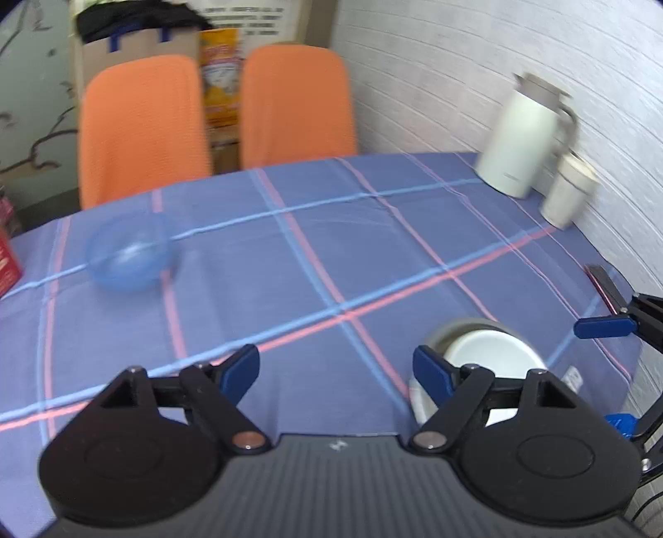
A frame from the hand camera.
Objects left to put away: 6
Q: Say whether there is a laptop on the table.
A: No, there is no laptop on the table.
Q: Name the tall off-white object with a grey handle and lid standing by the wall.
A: A thermos jug
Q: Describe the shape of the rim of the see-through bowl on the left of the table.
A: Round
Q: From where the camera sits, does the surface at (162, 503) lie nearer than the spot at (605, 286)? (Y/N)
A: Y
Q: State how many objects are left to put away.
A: There are 6 objects left to put away.
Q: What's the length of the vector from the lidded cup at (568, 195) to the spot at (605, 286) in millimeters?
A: Just about 183 millimeters.
